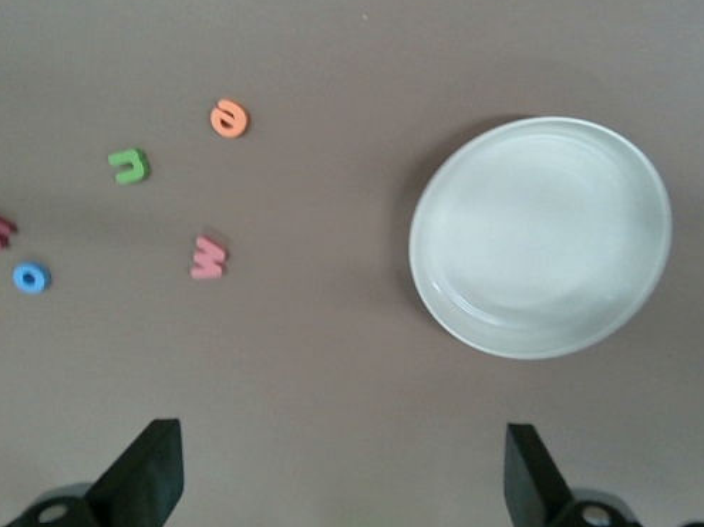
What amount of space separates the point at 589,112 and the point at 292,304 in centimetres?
28.0

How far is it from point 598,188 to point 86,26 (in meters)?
0.393

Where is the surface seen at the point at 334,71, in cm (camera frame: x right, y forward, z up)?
(-1.2, 39.2, 13.9)

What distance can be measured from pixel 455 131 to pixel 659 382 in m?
0.297

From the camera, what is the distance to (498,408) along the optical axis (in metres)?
0.503

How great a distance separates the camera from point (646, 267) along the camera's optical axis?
16.53 inches

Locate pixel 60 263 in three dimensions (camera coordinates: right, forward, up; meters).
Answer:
(-0.239, 0.466, 0.001)

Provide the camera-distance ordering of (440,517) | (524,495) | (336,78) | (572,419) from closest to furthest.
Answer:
(524,495), (336,78), (572,419), (440,517)

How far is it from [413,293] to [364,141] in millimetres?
134

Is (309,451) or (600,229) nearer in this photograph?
(600,229)

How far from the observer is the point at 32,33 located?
0.393 m

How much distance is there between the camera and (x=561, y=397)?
1.621ft

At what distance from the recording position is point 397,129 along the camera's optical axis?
1.333ft

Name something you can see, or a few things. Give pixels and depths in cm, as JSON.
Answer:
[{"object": "beige plate", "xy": [541, 239], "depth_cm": 43.1}]

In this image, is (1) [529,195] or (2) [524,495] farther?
(1) [529,195]

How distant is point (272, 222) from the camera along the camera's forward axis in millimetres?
441

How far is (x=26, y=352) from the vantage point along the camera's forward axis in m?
0.503

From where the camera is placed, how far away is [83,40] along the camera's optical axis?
39.2cm
